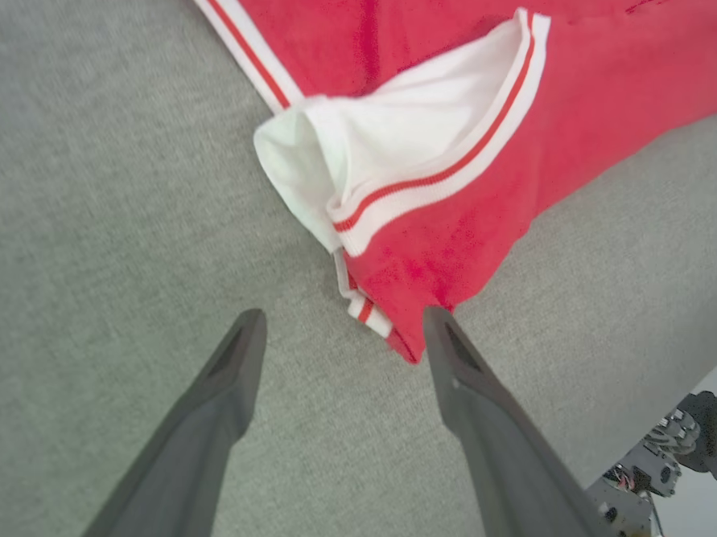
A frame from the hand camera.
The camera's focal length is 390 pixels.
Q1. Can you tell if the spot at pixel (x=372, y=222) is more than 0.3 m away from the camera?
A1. no

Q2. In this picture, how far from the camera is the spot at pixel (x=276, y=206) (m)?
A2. 0.16 m

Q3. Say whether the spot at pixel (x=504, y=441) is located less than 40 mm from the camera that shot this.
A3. no

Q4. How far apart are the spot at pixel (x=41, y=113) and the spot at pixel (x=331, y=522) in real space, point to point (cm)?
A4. 20 cm

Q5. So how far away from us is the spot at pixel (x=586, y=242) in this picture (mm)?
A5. 219 mm

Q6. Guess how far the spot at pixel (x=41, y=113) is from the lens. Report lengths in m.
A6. 0.13 m

